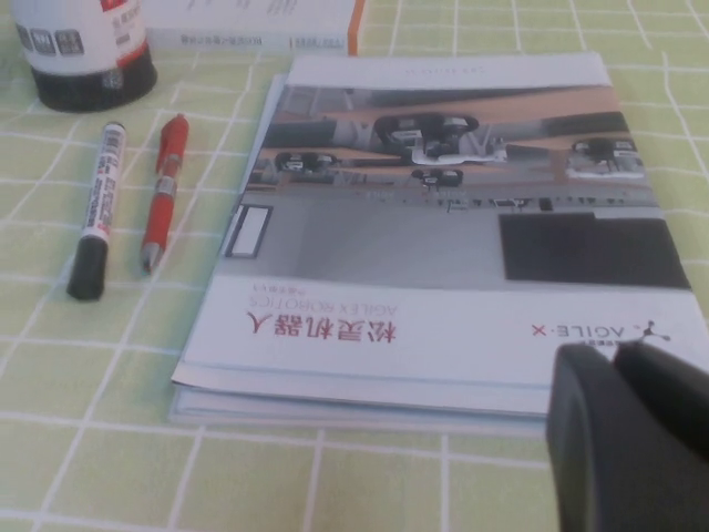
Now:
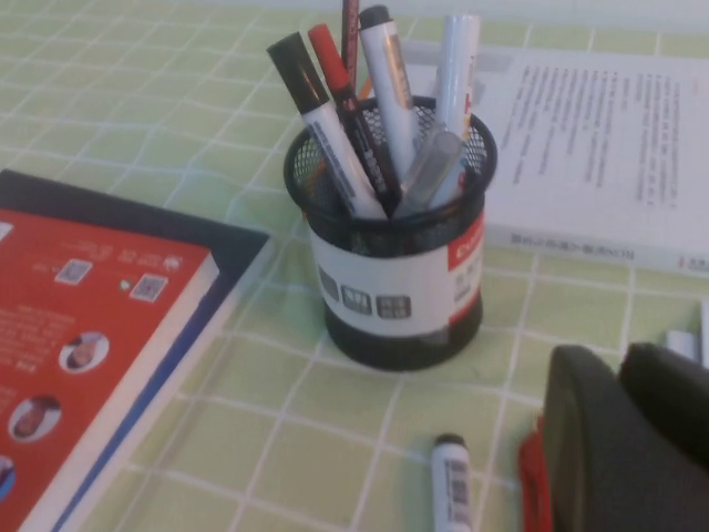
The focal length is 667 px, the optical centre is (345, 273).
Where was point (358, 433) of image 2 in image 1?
[52, 140]
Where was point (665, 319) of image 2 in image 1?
[273, 71]
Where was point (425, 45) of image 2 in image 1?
out of view
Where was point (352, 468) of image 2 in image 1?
[45, 154]
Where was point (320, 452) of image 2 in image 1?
[22, 150]
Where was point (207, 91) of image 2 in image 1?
out of view
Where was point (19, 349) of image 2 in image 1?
out of view
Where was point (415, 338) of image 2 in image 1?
[93, 75]
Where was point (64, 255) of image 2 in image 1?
out of view
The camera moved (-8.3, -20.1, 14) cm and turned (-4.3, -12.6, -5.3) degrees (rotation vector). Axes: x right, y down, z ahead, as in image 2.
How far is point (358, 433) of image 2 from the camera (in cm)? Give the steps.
Same point in image 1: (52, 140)
Lens distortion: small
Corrected for the turn = (52, 140) rotated by (4.3, 12.6, 5.3) degrees = (225, 79)
Disparity in y = 79 - 433 = -354 px
Pixels from centre = 79 - 273 = -194 px
Depth = (focal length * move down - pixels from centre * move ahead) / disparity = (667 * (-20.1) - (-194) * 14) / (-354) = (-13406.7 - (-2716)) / (-354) = -10690.7 / (-354) = 30.2 cm
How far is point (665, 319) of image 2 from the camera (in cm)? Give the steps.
Same point in image 1: (273, 71)
Lens distortion: small
Corrected for the turn = (273, 71) rotated by (4.3, 12.6, 5.3) degrees = (442, 15)
Disparity in y = 15 - 319 = -304 px
Pixels from centre = 15 - 273 = -258 px
Depth = (focal length * move down - pixels from centre * move ahead) / disparity = (667 * (-20.1) - (-258) * 14) / (-304) = (-13406.7 - (-3612)) / (-304) = -9794.7 / (-304) = 32.2 cm
